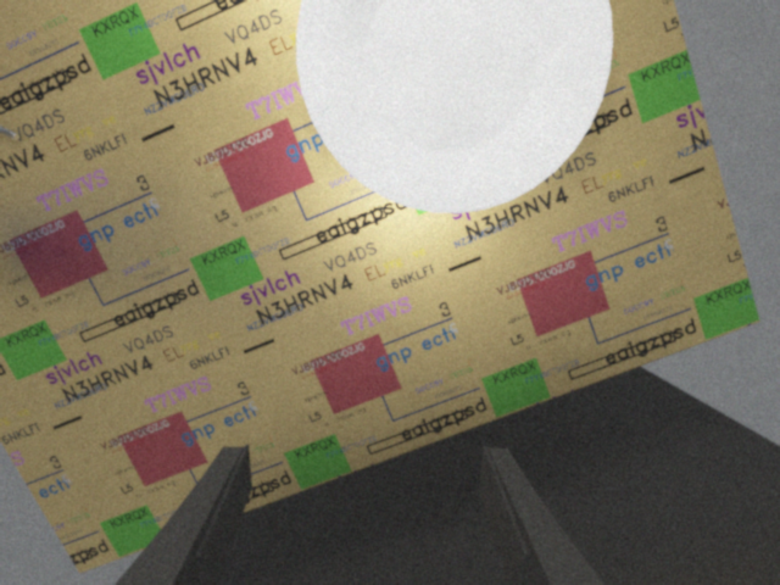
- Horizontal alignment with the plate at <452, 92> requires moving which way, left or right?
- right
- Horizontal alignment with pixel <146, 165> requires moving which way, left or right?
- left
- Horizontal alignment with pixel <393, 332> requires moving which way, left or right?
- right
